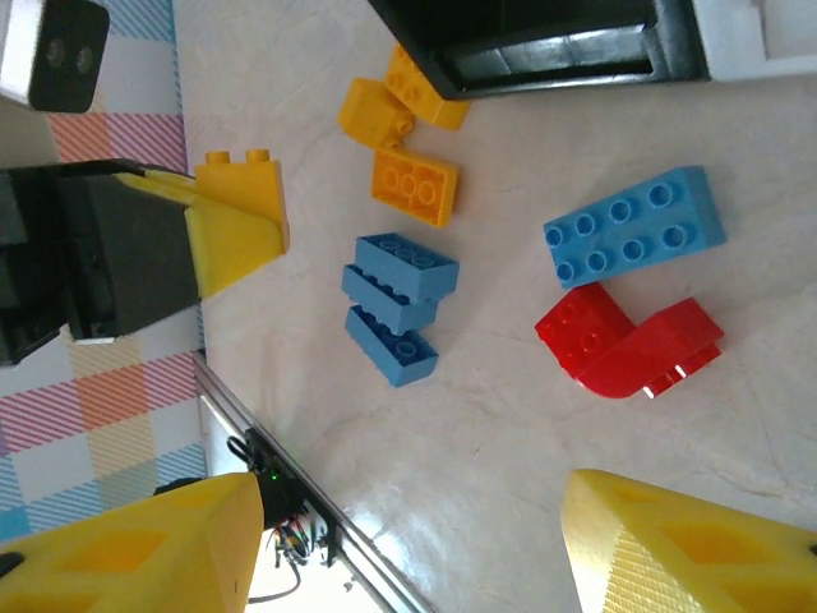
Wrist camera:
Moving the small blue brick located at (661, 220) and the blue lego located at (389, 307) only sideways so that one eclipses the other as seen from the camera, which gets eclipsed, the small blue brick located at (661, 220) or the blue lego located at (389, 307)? The blue lego.
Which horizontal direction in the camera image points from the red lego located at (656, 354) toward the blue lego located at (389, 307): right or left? Left.
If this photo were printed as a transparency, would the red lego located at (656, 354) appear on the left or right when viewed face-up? Right.
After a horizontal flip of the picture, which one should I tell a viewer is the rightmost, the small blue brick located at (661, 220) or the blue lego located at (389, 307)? The blue lego.
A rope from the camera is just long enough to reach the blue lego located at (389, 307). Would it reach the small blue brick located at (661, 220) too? Yes.
